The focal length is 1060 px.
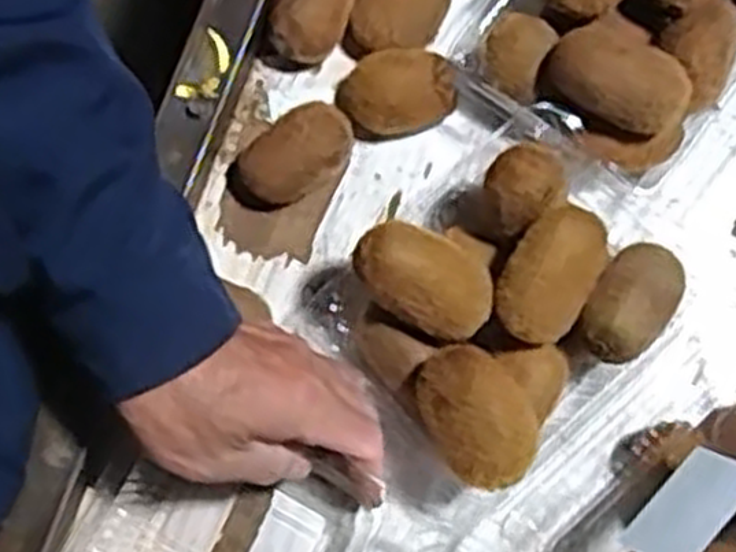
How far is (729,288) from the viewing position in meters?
0.550

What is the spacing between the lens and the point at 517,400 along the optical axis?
0.481 metres

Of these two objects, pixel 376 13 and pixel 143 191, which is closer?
pixel 143 191

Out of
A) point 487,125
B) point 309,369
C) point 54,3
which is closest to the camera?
point 54,3

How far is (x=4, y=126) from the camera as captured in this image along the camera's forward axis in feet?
1.324

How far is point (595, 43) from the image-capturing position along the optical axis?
1.650ft

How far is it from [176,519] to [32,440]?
3.22 inches

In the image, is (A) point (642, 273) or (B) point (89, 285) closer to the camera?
(B) point (89, 285)

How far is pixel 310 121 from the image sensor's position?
542mm

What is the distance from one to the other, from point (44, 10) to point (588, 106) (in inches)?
9.85

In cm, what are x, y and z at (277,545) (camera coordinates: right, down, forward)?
(-4.6, 13.7, 53.8)

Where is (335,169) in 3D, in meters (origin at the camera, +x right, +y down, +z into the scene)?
(-0.017, -0.056, 0.554)

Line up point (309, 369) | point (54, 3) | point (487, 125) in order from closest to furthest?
point (54, 3) < point (309, 369) < point (487, 125)

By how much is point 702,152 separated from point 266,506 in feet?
0.975

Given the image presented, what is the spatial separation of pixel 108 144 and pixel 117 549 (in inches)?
8.68

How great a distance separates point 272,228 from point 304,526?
157 mm

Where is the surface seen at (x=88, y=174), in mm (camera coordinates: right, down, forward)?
(-110, -40, 421)

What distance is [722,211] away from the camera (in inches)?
22.00

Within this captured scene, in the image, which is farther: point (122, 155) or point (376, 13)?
point (376, 13)

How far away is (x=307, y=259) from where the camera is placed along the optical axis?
564 millimetres

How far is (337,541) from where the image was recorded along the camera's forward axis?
536mm

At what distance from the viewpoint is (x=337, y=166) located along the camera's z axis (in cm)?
55.3

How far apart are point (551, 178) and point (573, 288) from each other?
53mm
